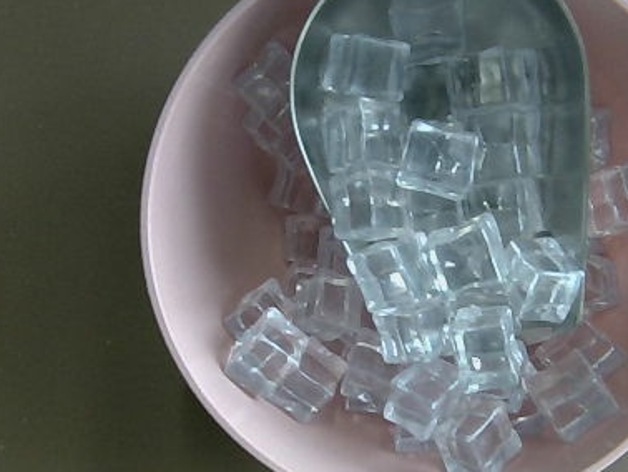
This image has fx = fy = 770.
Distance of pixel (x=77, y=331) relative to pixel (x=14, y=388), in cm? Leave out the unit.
4.0
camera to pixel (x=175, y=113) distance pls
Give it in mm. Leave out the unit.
270
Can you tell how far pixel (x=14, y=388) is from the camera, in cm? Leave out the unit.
36.4
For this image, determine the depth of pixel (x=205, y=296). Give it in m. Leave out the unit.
0.296
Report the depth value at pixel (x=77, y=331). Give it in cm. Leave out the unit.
36.4
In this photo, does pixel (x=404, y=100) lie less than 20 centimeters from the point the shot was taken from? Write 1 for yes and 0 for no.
0
